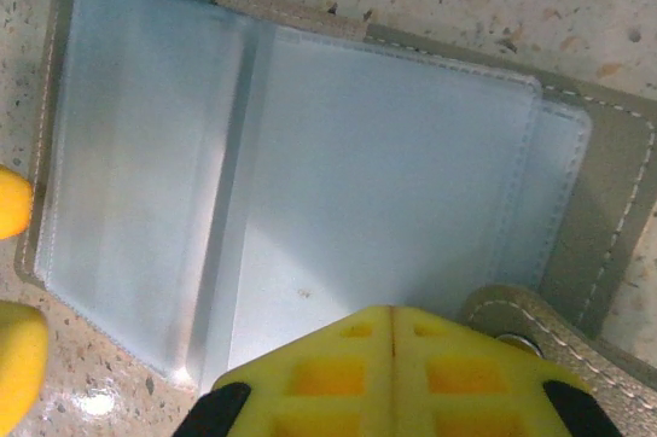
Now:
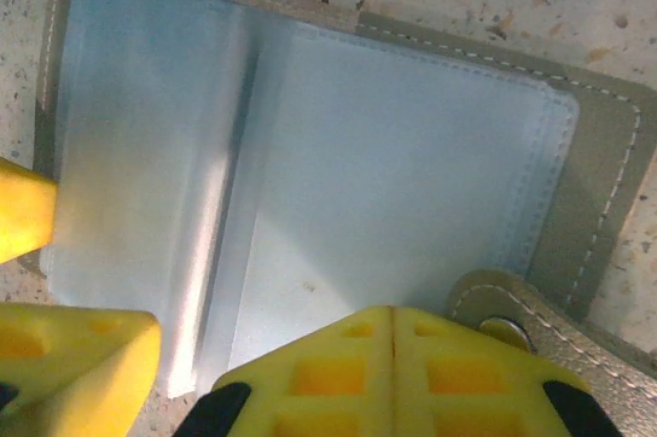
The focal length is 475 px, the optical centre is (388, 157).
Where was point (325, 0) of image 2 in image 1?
[332, 11]
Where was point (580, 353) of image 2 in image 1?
[596, 372]
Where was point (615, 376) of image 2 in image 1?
[631, 396]
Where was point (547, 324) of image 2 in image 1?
[562, 342]
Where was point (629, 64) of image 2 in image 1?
[642, 79]
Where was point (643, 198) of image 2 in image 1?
[656, 215]
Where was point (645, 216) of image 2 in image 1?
out of view
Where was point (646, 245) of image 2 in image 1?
out of view
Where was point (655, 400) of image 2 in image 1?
out of view
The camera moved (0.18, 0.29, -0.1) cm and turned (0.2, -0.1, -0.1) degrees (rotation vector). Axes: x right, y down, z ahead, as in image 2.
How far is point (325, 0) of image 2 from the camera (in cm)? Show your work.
Same point in image 1: (332, 11)
Lens distortion: small
With the camera's turn undone = (332, 11) rotated by (-0.2, 0.1, 0.1) degrees = (333, 13)
Parallax in y = 13 - 0 = 13 px
Pixels from centre = 13 - 157 = -144 px
Depth = (focal length × move down - pixels from centre × move ahead) / parallax = (475 × 0.29 - (-144) × (-0.1)) / 13 = (137.75 - 14.4) / 13 = 123.35 / 13 = 9.5 cm
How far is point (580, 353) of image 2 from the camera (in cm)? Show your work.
Same point in image 1: (596, 372)
Lens distortion: small
With the camera's turn undone = (596, 372) rotated by (-0.2, 0.1, 0.1) degrees = (597, 375)
Parallax in y = 375 - 353 = 22 px
Pixels from centre = 375 - 157 = 218 px
Depth = (focal length × move down - pixels from centre × move ahead) / parallax = (475 × 0.29 - 218 × (-0.1)) / 22 = (137.75 - (-21.8)) / 22 = 159.55 / 22 = 7.3 cm
